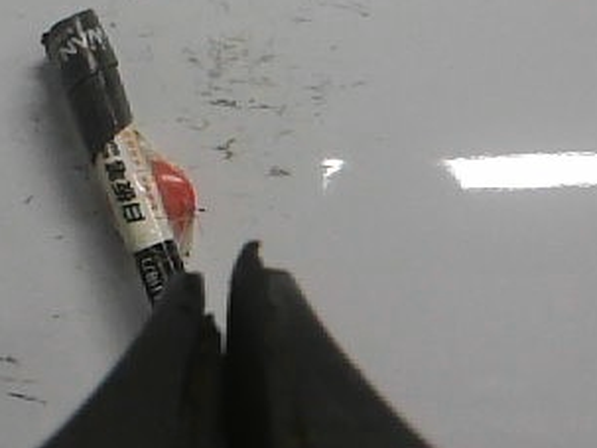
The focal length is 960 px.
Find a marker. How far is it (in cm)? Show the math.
Location: (77, 44)
Opposite edges: (93, 166), (146, 144)
Size in pixels = √((146 - 93)² + (166 - 144)²) = 57 px
True size ≈ 1.9 cm
Depth = focal length × true size / size in pixels = 960 × 1.9 / 57 = 32.0 cm
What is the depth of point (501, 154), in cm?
33.4
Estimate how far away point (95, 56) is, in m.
0.31
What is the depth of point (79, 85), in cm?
31.1
